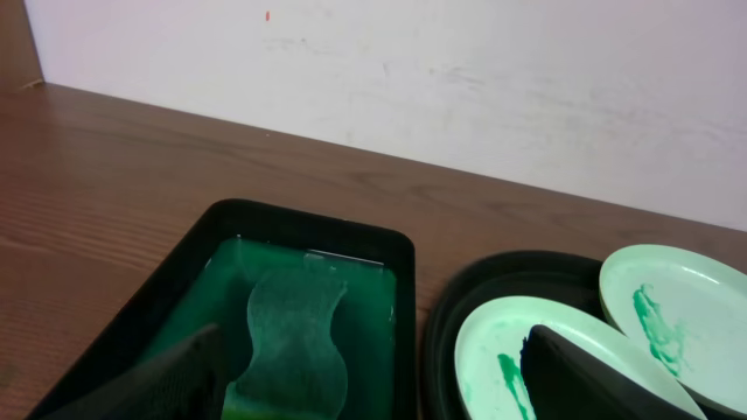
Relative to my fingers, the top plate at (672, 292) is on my right.
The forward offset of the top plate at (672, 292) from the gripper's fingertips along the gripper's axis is 24.4 cm.
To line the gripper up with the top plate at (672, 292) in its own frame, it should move 30.8 cm right and 17.6 cm down.
